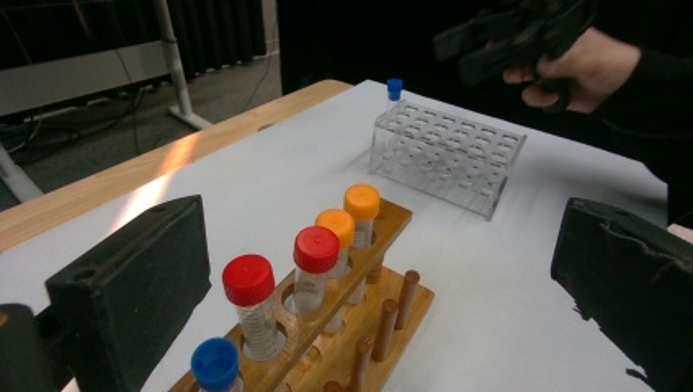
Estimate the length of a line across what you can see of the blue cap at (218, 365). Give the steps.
Actual size ≈ 1.8 cm
Endpoints: (192, 365), (237, 365)
Size in the image = 237 − 192 = 45 px
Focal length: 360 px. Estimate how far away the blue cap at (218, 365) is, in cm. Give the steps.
Depth = focal length × actual size ÷ size in the image = 360 × 1.8 ÷ 45 = 14.4 cm
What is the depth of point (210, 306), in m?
0.284
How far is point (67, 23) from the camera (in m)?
1.660
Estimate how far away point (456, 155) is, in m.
0.370
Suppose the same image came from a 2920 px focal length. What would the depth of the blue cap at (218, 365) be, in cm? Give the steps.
Depth = focal length × actual size ÷ size in the image = 2920 × 1.8 ÷ 45 = 116.8 cm
